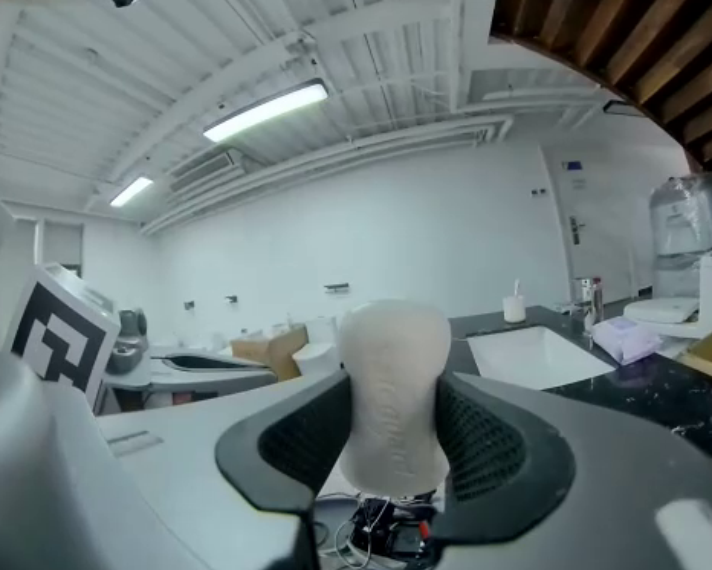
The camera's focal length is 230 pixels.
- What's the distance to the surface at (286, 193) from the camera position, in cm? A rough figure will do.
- 311 centimetres.
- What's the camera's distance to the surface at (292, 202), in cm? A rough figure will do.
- 309 centimetres.
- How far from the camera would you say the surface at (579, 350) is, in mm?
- 444 millimetres.
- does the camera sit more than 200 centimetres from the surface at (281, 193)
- Yes.
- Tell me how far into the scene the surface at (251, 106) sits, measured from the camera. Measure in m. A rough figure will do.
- 1.52 metres.
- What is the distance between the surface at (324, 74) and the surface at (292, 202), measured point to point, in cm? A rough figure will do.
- 183 centimetres.
